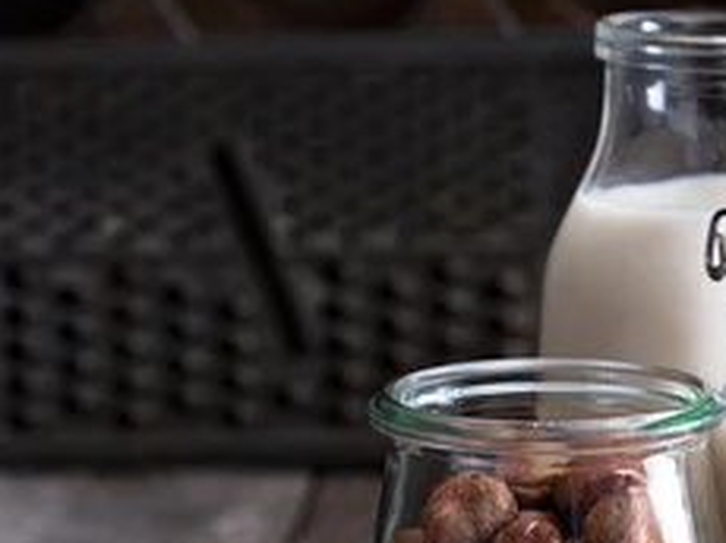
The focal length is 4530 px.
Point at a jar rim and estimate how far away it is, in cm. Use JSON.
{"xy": [544, 383], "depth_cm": 90.7}
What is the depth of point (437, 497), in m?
0.86
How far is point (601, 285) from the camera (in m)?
0.94
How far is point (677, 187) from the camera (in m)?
0.95
